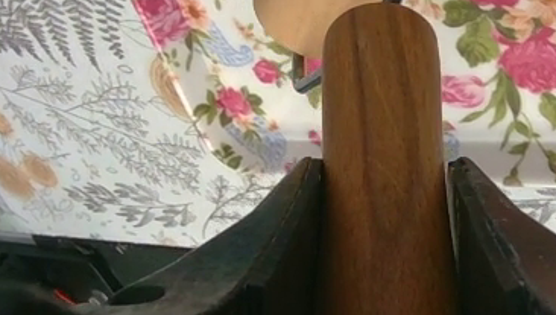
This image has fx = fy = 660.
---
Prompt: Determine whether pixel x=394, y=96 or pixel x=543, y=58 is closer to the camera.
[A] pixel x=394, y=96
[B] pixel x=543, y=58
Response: [A]

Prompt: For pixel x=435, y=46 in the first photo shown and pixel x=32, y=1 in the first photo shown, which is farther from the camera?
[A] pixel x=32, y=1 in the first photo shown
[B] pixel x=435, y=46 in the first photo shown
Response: [A]

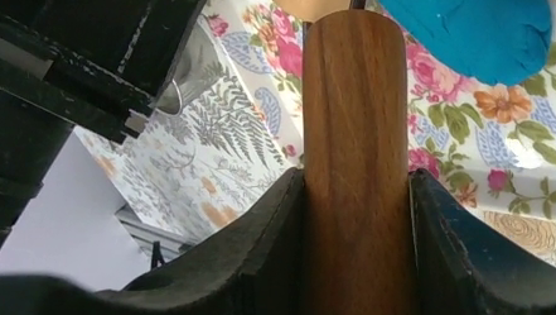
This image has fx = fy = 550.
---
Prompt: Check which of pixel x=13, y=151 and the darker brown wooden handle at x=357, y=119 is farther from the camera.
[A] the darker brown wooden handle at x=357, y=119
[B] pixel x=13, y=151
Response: [B]

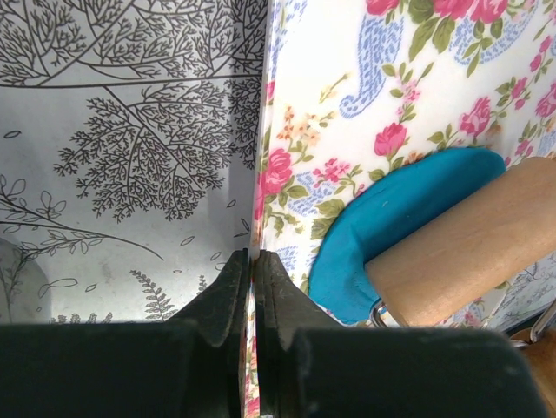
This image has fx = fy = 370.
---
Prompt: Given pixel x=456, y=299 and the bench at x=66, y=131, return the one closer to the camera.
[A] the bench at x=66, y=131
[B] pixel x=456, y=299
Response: [A]

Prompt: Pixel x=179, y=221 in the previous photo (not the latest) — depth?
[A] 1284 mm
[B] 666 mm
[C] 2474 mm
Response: [B]

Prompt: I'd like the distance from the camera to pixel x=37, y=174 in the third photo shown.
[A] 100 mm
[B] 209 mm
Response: [A]

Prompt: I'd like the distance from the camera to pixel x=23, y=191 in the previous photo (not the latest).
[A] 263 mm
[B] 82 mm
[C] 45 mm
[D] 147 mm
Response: [A]

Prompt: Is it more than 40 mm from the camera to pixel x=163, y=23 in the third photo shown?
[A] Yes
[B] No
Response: [A]

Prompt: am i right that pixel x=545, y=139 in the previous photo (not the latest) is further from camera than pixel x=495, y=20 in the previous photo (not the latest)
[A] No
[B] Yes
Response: [B]

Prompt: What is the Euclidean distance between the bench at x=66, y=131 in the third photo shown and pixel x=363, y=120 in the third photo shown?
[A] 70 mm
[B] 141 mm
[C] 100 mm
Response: [C]

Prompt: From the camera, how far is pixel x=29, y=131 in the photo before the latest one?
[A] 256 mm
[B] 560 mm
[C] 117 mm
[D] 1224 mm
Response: [A]

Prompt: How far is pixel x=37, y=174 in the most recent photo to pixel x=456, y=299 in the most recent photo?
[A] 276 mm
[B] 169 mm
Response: [B]

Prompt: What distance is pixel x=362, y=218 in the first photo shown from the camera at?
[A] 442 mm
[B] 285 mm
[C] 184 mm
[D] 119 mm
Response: [D]

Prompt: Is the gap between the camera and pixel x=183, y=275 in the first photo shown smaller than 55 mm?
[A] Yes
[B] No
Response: [B]

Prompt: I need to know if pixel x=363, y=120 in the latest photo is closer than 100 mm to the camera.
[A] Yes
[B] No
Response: [B]

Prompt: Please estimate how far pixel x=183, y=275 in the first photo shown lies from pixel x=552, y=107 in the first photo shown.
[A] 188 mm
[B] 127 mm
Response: [A]

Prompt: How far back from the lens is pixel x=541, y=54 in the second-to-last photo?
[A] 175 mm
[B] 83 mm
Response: [A]

